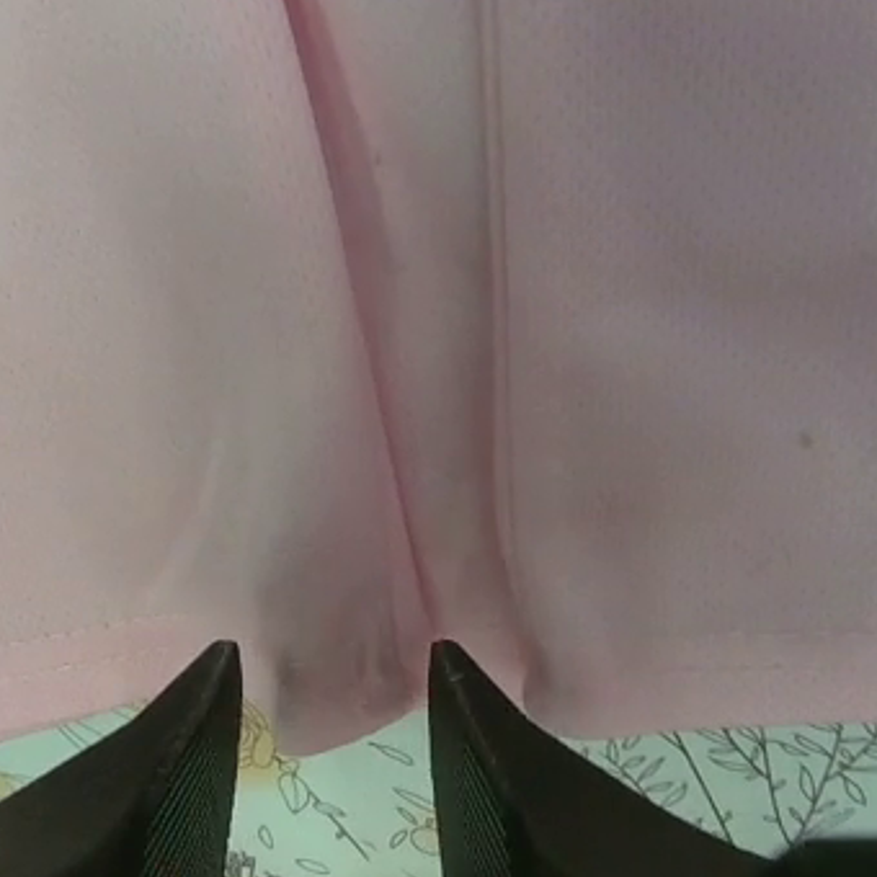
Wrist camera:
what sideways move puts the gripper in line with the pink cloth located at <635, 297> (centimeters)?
Right: 3.6 centimeters.

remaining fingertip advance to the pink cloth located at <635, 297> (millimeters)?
18 millimeters.

